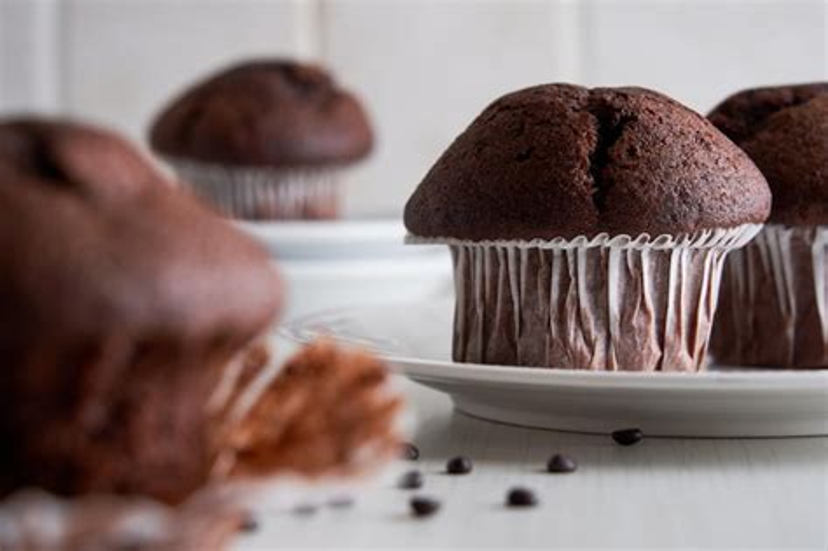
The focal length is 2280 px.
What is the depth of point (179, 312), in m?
0.334
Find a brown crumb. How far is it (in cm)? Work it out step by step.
Position in the image: (318, 417)
Edges: (220, 448), (386, 389)
Size in pixels = √((386 − 220)² + (448 − 389)²) = 176 px
Real size ≈ 2.8 cm
Distance from the camera = focal length × real size ÷ size in pixels = 2280 × 2.8 ÷ 176 = 36.3 cm
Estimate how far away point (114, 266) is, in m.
0.329
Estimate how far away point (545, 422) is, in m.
0.472
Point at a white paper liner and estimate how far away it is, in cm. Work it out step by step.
Position in the image: (587, 298)
Edges: (455, 312), (717, 291)
Size in pixels = √((717 − 455)² + (312 − 291)²) = 263 px
Real size ≈ 5.5 cm
Distance from the camera = focal length × real size ÷ size in pixels = 2280 × 5.5 ÷ 263 = 47.7 cm
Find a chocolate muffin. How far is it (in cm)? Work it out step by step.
Position in the image: (587, 228)
Edges: (409, 238), (769, 207)
Size in pixels = √((769 − 409)² + (238 − 207)²) = 361 px
Real size ≈ 7.5 cm
Distance from the camera = focal length × real size ÷ size in pixels = 2280 × 7.5 ÷ 361 = 47.4 cm
